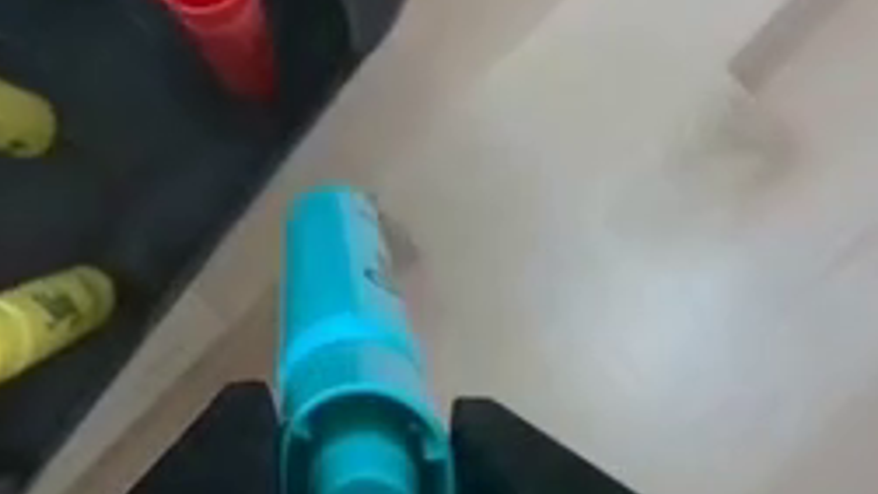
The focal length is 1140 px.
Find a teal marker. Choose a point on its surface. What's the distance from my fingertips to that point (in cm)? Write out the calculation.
Where the fingertips would meet: at (381, 444), depth ≈ 11.0 cm
Teal marker: at (337, 320), depth ≈ 12.1 cm
Ahead = object depth - fingertip depth = 12.1 - 11.0 = 1.1 cm
Right of the fingertips ≈ -0.4 cm
Down from the fingertips ≈ -1.1 cm
Distance = sqrt(ahead^2 + right^2 + down^2) = sqrt(1.1^2 + (-0.4)^2 + (-1.1)^2) = 1.6 cm
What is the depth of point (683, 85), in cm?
31.6
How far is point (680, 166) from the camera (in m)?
0.316
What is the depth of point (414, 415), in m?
0.101
